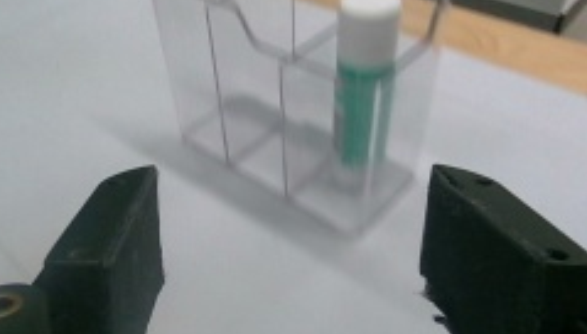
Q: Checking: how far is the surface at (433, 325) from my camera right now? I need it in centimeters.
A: 22.3 cm.
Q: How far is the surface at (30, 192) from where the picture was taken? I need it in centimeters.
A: 28.5 cm.
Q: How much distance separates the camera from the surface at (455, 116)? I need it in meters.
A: 0.326 m.
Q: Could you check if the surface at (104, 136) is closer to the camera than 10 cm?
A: No.
